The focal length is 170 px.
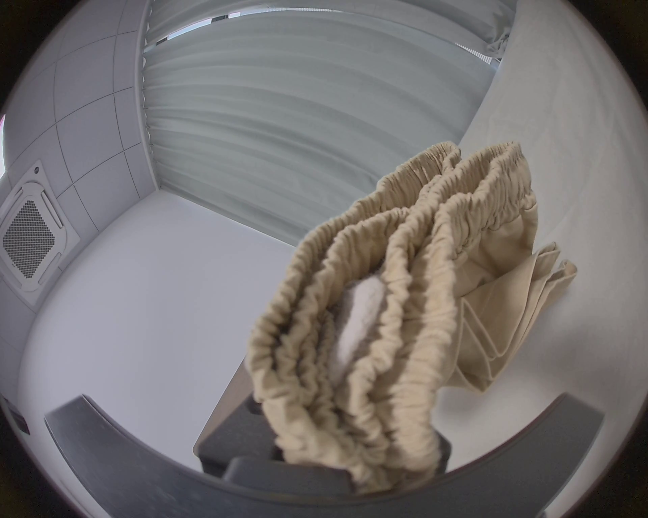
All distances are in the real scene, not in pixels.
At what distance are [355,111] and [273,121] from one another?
0.462 metres

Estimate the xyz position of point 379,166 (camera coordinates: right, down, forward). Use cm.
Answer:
(29.4, -49.0, 82.7)

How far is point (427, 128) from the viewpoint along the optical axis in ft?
2.018

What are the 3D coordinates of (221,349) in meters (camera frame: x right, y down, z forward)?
(-0.563, 0.496, 0.822)

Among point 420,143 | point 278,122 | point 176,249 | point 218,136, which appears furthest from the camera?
point 176,249

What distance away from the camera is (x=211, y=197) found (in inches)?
52.95

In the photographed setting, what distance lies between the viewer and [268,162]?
101.5cm

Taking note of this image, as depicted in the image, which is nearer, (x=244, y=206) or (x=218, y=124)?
(x=218, y=124)

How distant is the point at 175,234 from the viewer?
1.210 meters

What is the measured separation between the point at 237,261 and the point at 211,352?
65.9cm

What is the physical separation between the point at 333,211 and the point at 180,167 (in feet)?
4.884

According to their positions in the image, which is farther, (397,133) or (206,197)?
(206,197)

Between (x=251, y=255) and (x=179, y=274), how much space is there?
0.563 m

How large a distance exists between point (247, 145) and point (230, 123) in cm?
20.4

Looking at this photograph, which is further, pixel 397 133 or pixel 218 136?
pixel 218 136

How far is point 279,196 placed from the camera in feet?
3.832

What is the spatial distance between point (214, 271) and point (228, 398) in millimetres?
817

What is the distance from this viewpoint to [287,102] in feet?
2.327

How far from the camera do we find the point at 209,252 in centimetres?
120.6

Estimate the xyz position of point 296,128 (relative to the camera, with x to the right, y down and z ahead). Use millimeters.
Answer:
(-146, -709, 806)

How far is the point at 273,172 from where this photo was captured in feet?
3.458

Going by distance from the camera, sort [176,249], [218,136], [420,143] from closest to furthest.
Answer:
[420,143] < [218,136] < [176,249]

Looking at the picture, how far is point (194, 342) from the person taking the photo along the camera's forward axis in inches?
31.43
